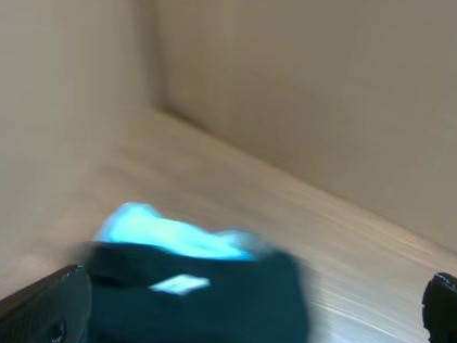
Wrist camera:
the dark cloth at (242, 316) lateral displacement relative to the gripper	2 cm to the left
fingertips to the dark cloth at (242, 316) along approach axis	24 cm
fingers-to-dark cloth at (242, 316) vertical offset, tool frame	30 cm down
